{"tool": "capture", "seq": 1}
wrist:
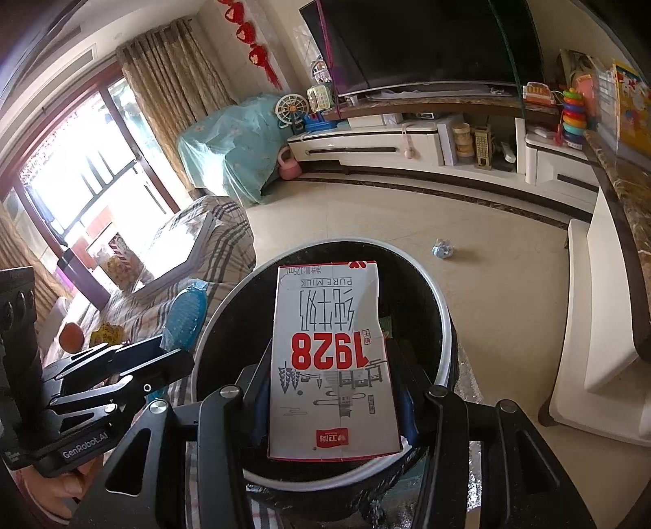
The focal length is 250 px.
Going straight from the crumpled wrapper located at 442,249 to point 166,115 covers 2.64 m.
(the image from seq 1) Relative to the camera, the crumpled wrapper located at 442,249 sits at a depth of 0.79 m.
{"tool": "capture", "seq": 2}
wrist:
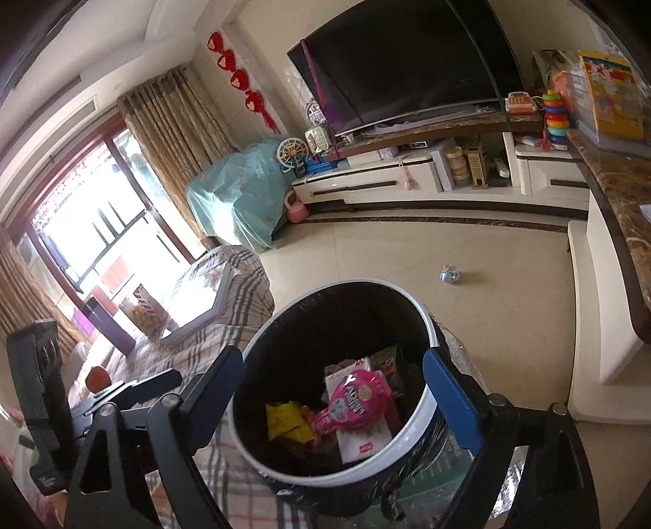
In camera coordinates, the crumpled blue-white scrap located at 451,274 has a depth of 0.82 m.
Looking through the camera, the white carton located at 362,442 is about 0.16 m away.
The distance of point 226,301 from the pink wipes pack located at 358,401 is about 0.34 m.
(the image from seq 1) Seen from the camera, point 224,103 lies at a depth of 2.05 m.
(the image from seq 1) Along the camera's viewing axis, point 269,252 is 1.25 m out.
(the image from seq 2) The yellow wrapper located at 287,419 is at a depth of 0.21 m.
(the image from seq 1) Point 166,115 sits 1.66 m from the camera.
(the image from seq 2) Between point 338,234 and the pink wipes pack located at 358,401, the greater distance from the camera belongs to point 338,234.
